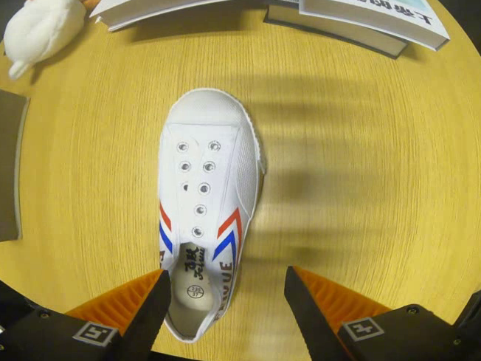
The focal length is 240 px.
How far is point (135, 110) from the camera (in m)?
0.25
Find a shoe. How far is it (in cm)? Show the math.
Location: (210, 173)
Opposite edges: (159, 215), (252, 215)
Apparent span = 252 − 159 = 93 px
Actual span ≈ 7.4 cm
Distance = focal length × actual span ÷ apparent span = 240 × 7.4 ÷ 93 = 19.1 cm
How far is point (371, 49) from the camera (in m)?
0.21
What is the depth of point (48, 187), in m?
0.27
